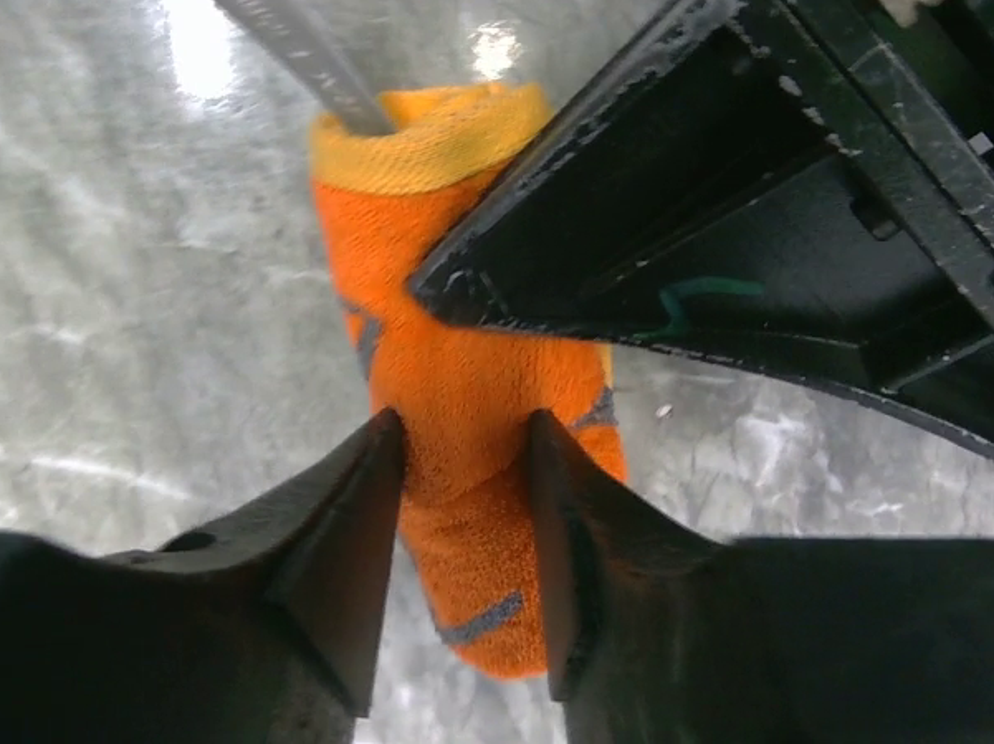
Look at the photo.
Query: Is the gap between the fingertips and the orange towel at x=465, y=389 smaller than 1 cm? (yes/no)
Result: no
